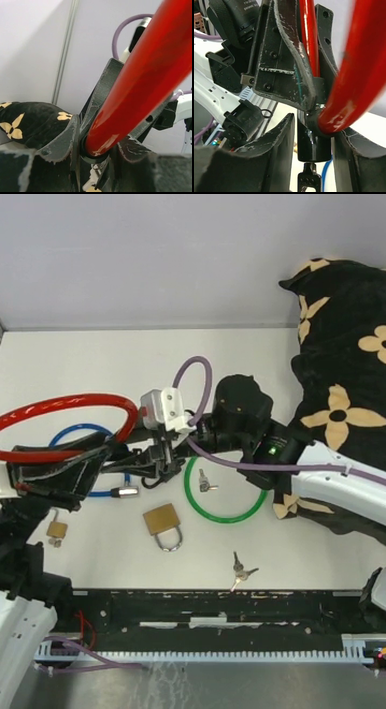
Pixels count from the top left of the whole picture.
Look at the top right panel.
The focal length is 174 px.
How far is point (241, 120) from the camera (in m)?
0.385
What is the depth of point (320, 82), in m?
0.125
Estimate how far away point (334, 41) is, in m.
0.573
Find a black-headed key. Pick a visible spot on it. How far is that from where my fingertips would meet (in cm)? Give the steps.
Where the fingertips would meet: pixel (312, 116), depth ≈ 15.0 cm
Black-headed key: pixel (308, 180), depth ≈ 11.8 cm
Ahead = object depth - fingertip depth = 11.8 - 15.0 = -3.2 cm
Right of the fingertips ≈ -0.2 cm
Down from the fingertips ≈ 4.1 cm
Total distance = √(ahead² + right² + down²) = √((-3.2)² + (-0.2)² + 4.1²) = 5.2 cm
